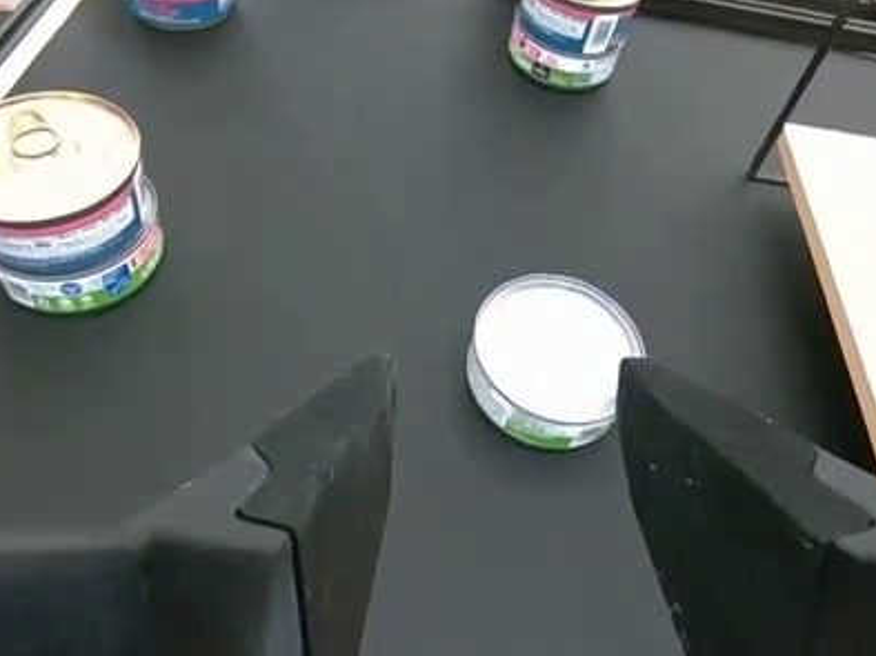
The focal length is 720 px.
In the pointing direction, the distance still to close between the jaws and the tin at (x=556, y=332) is 9 inches.
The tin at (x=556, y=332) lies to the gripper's right.
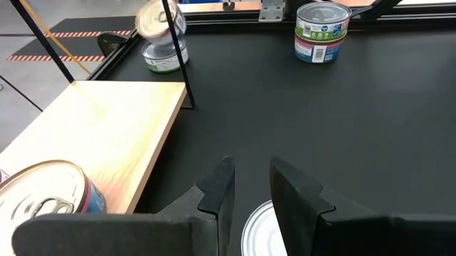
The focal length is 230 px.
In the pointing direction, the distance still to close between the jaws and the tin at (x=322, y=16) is 13 inches.
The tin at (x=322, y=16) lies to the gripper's right.
